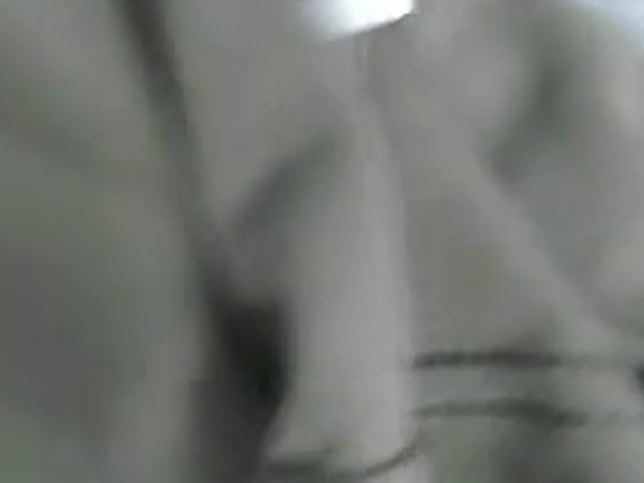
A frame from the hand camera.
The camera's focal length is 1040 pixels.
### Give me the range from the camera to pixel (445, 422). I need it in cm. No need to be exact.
14cm

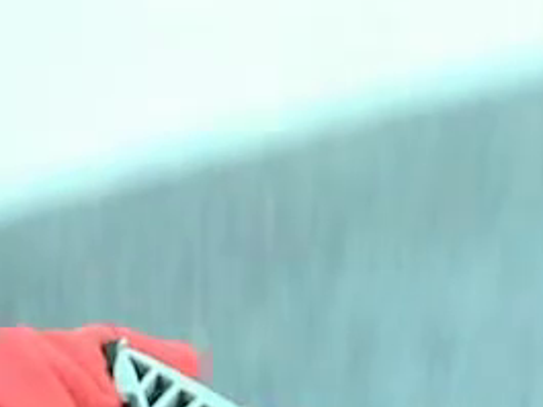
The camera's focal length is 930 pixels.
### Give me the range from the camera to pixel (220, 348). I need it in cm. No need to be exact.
49cm

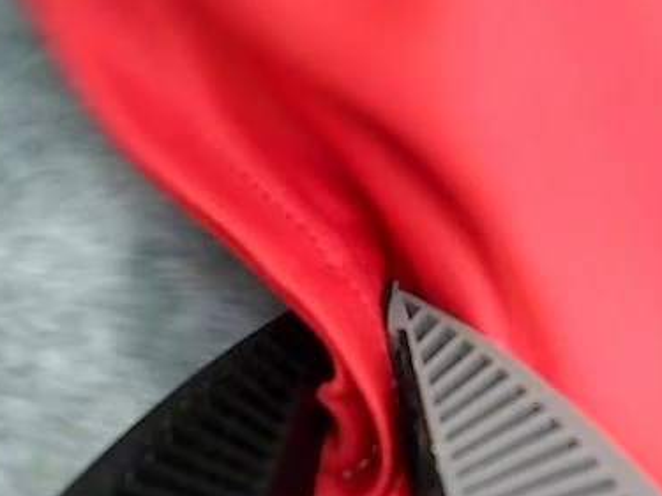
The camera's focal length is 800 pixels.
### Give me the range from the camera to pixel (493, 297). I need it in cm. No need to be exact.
12cm

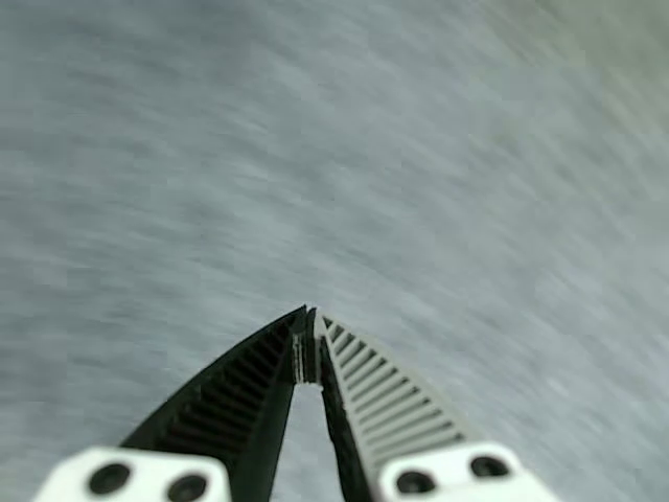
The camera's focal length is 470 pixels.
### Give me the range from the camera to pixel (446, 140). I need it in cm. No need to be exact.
20cm

